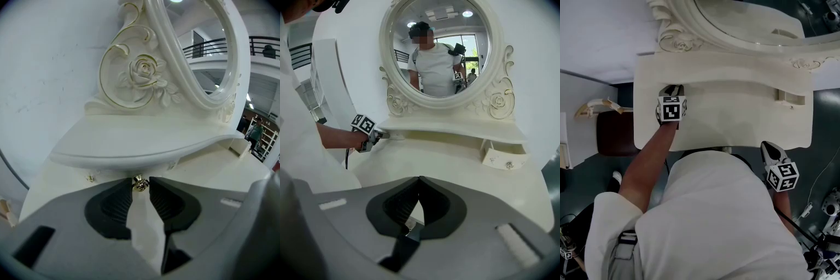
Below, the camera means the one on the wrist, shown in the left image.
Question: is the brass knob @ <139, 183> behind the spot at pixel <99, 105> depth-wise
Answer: No

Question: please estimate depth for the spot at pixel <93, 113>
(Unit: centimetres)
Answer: 16.6

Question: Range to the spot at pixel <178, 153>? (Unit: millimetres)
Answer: 94

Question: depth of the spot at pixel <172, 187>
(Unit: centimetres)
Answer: 6.9

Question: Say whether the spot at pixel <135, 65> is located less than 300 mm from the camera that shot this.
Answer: Yes

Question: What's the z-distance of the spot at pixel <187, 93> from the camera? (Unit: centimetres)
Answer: 19.7

